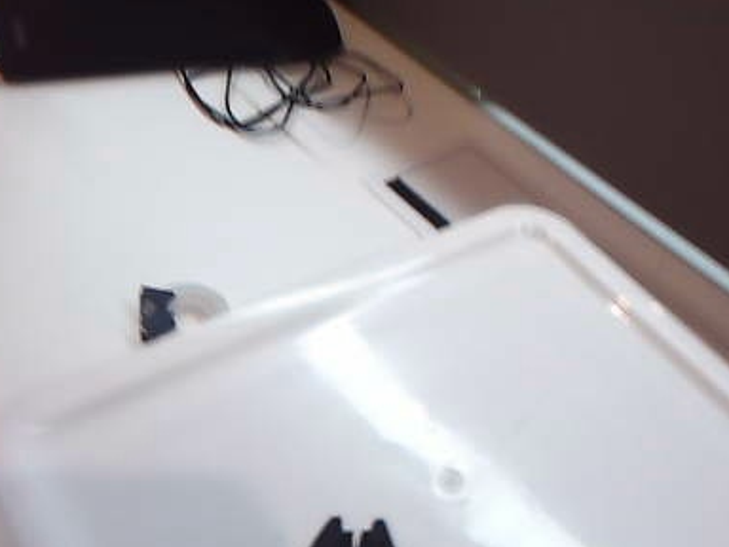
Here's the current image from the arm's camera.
Along the viewing direction, how far away is pixel x=414, y=145? Round it. 71 centimeters
For this image, determine the depth of pixel x=266, y=21. Round it. 79 centimeters
pixel x=319, y=523 or pixel x=519, y=143 nearer to camera pixel x=319, y=523
Distance between pixel x=266, y=21 and pixel x=519, y=143 please
Round it. 26 centimeters
What distance is pixel x=714, y=95 from the camera at? Round it. 54 centimeters
how far apart pixel x=122, y=409 and pixel x=319, y=523
Round it. 5 centimeters
Say the depth of pixel x=122, y=409. Round it. 20 centimeters
How far away does pixel x=401, y=414 sit from the point where this was shot? Round it. 20 centimeters
